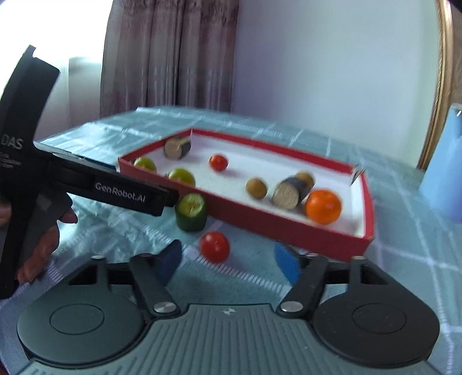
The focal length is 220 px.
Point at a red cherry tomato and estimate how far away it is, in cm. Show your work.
Position in the image: (214, 245)
Endpoints: (199, 247), (229, 247)
Size in the image = 229 - 199 = 30 px
True size ≈ 2.5 cm
Distance from the camera = focal length * true size / size in the image = 220 * 2.5 / 30 = 18.3 cm
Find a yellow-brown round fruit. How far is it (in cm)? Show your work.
Position in the image: (257, 189)
Endpoints: (248, 180), (264, 196)
Size in the image = sqrt((264 - 248)^2 + (196 - 180)^2) = 23 px
True size ≈ 2.8 cm
Distance from the camera = focal length * true size / size in the image = 220 * 2.8 / 23 = 26.8 cm
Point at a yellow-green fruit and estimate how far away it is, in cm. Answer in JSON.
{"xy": [143, 161], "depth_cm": 26.2}
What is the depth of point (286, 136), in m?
0.54
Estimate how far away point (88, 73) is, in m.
0.75
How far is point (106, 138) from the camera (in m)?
0.43
